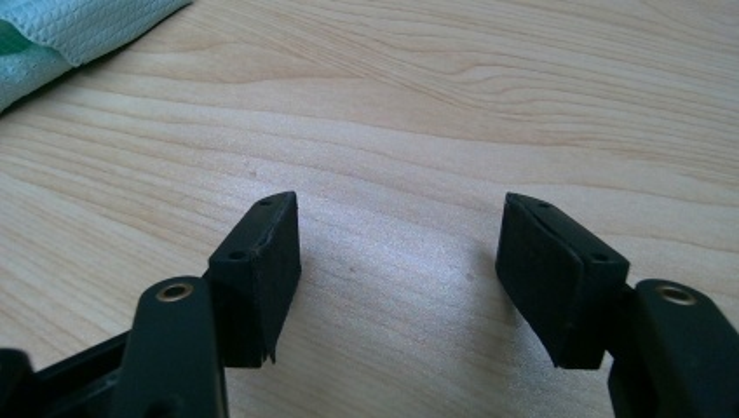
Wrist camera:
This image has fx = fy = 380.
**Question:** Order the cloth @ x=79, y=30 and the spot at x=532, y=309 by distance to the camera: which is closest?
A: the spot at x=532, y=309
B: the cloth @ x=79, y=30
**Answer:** A

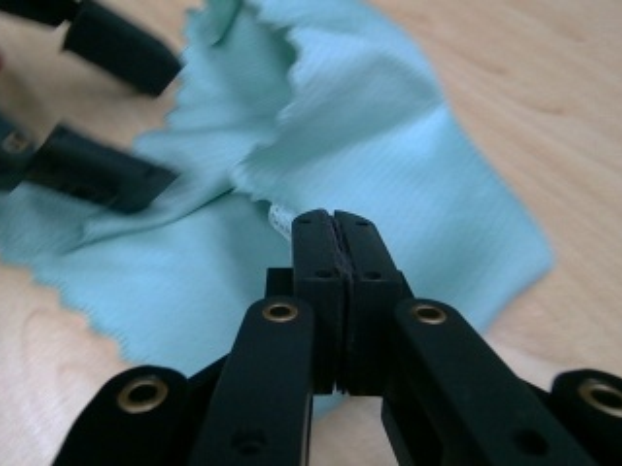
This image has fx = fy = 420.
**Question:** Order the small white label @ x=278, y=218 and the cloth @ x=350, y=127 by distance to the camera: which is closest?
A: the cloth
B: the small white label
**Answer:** B

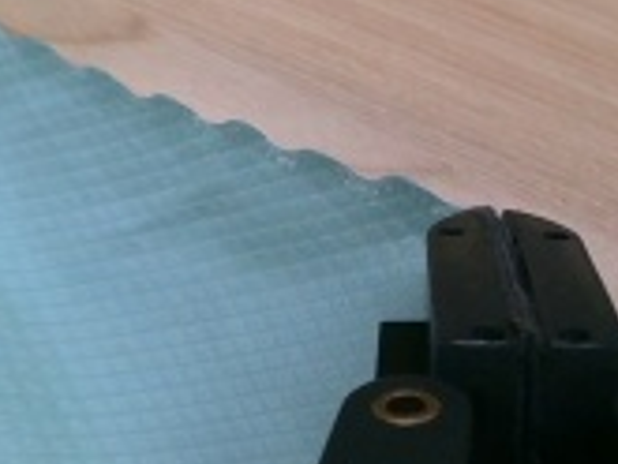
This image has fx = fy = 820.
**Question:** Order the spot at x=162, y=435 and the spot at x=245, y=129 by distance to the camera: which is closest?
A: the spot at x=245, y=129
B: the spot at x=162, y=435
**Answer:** B

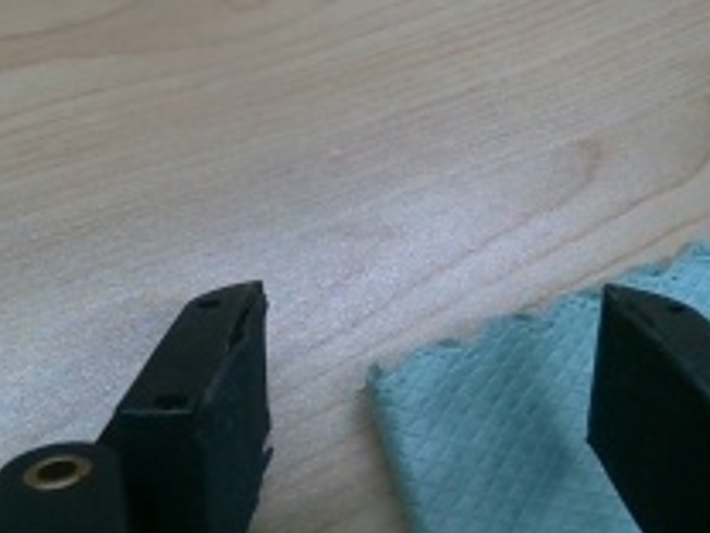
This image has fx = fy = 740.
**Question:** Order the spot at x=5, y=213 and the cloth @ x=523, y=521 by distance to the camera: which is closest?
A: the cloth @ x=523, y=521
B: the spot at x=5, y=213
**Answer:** A

